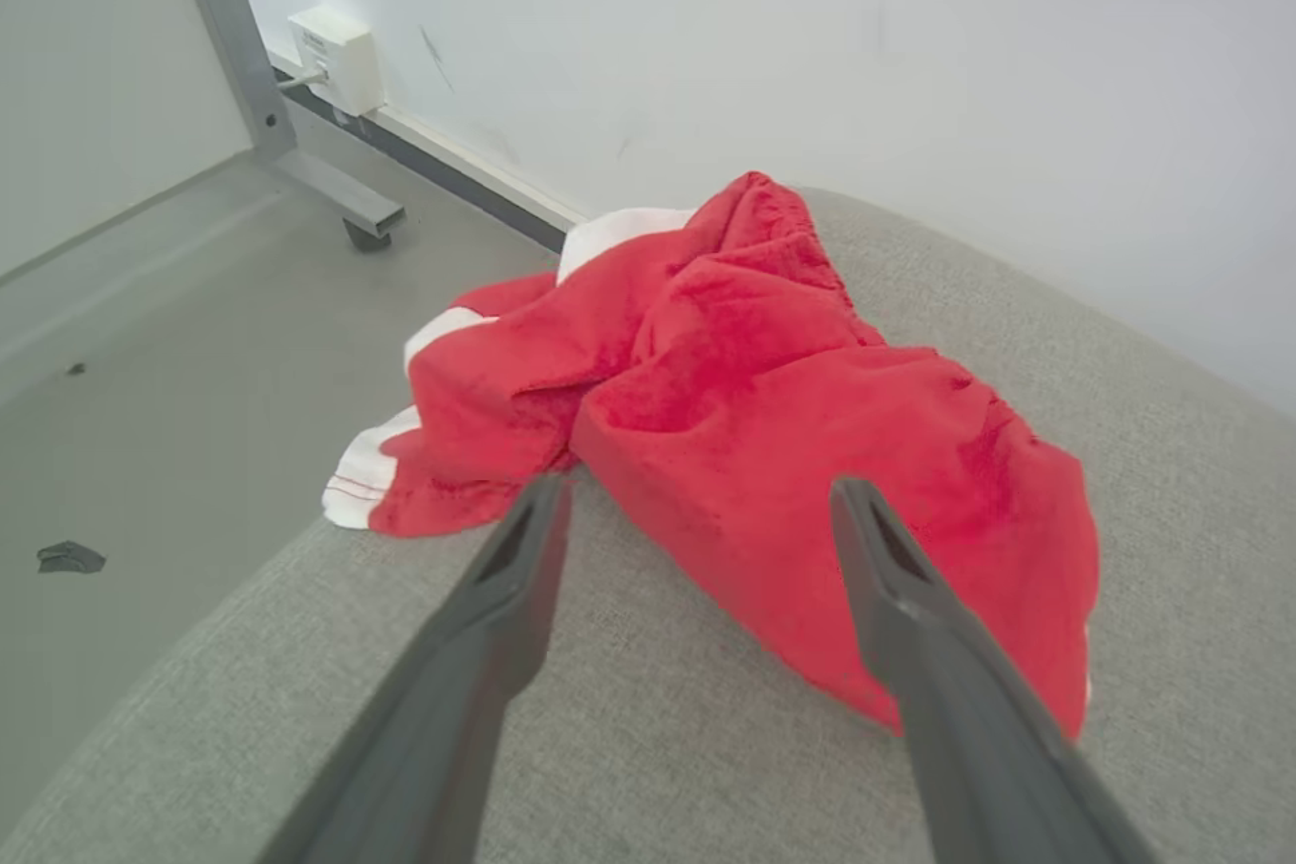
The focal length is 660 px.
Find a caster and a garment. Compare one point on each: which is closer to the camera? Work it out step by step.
Caster: at (368, 240), depth ≈ 76.7 cm
Garment: at (784, 420), depth ≈ 18.2 cm
Compare the depths: 18.2 < 76.7
Closer: garment
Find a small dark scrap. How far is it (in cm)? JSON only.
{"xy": [70, 555], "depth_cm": 52.9}
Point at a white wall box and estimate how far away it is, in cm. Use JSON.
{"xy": [333, 54], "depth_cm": 73.2}
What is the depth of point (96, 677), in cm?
47.6
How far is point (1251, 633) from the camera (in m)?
0.21
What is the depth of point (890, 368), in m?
0.20
